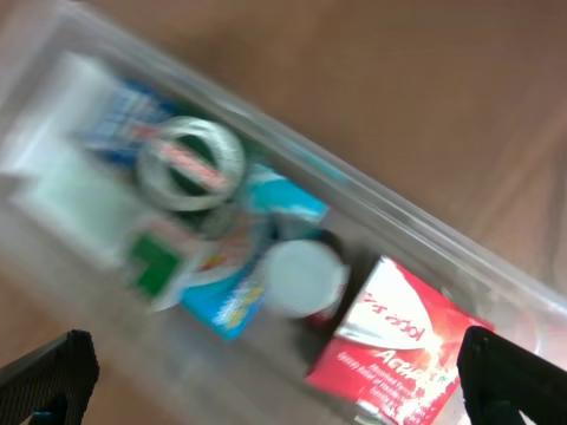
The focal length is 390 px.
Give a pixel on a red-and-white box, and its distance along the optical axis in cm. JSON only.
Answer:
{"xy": [395, 337], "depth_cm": 22.7}

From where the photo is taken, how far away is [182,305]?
285mm

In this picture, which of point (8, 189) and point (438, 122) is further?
point (8, 189)

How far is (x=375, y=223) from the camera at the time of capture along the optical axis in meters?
0.271

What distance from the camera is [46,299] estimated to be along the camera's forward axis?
0.997 ft

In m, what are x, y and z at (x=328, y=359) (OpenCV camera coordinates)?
(0.027, 0.087, 0.228)

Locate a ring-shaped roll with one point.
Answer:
[191, 159]

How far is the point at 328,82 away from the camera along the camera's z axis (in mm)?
292

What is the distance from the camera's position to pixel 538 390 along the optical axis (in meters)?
0.070

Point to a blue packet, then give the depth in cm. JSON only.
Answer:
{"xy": [230, 296], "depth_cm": 24.9}

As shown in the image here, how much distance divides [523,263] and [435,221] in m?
0.060

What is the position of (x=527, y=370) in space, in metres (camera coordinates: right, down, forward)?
(0.045, 0.029, 0.073)

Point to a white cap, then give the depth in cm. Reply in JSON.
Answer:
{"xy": [302, 278], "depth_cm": 22.9}

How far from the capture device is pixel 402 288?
22.9 centimetres

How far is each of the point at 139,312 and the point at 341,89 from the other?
22.8cm

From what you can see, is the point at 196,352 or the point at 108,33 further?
the point at 108,33

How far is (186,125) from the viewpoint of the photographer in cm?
24.4

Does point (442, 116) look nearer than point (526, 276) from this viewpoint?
No

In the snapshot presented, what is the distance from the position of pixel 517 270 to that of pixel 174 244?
0.220 meters

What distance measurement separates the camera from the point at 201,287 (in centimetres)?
25.2

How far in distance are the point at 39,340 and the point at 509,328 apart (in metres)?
0.346
